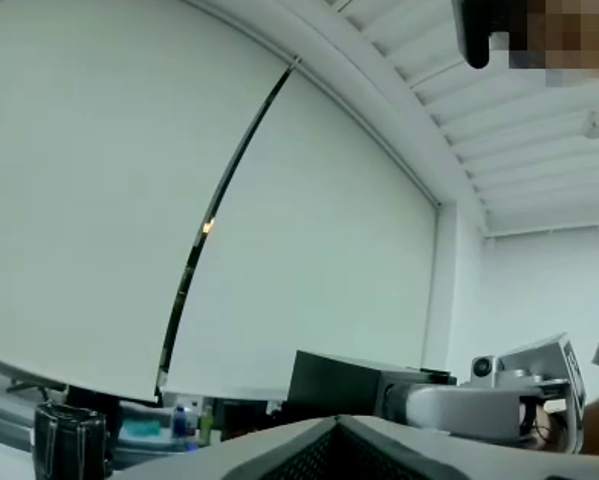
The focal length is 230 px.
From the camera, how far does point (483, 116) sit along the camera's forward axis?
1.44m

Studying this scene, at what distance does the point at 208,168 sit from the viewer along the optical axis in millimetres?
933

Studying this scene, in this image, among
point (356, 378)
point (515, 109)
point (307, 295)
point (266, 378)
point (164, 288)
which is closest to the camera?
point (356, 378)

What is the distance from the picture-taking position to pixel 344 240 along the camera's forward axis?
1258 millimetres

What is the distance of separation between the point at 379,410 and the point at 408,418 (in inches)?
17.29

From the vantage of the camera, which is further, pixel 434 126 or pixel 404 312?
pixel 434 126

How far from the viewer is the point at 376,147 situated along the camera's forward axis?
1.62m

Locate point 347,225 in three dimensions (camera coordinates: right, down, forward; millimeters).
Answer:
(266, -86, 1293)

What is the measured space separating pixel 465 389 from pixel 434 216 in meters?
2.27

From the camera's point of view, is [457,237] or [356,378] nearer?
[356,378]

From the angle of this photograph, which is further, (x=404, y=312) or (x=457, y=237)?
(x=457, y=237)

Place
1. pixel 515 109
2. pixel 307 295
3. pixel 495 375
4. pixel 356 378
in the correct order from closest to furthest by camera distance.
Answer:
pixel 495 375
pixel 356 378
pixel 307 295
pixel 515 109

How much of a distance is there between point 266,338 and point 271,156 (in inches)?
32.16

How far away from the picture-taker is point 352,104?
4.892 ft

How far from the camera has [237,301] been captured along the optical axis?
0.88m

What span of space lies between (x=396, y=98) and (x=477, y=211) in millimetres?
1567

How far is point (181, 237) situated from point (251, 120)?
635 millimetres

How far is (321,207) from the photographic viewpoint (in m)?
1.21

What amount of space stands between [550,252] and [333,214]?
9.074 feet

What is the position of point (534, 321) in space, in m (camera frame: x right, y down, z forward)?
(2.534, 0.756, 1.618)

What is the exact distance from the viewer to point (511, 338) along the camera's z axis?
1.71 m

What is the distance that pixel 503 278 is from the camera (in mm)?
2071

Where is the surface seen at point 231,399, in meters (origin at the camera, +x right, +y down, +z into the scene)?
(-0.398, 0.822, 1.040)
